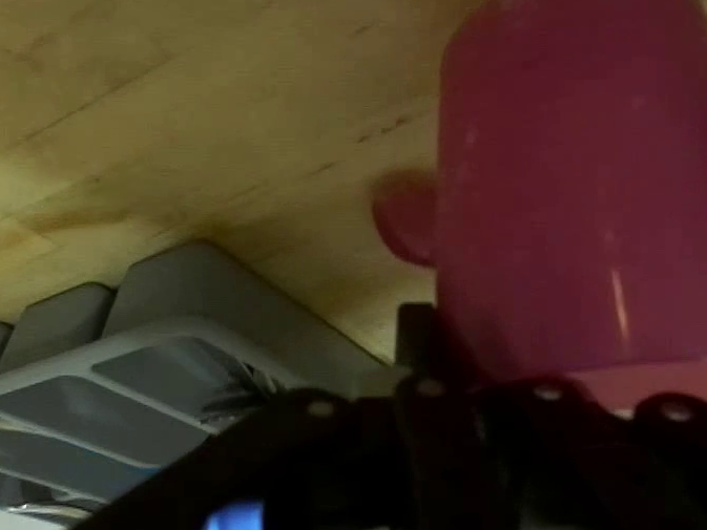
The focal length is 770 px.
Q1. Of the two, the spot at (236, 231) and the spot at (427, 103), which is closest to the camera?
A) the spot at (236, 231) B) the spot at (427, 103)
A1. B) the spot at (427, 103)

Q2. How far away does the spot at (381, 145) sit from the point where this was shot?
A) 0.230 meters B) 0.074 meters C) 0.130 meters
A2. A) 0.230 meters

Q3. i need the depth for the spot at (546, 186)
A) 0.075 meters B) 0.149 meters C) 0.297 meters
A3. B) 0.149 meters

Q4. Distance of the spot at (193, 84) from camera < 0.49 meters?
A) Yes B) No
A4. A) Yes

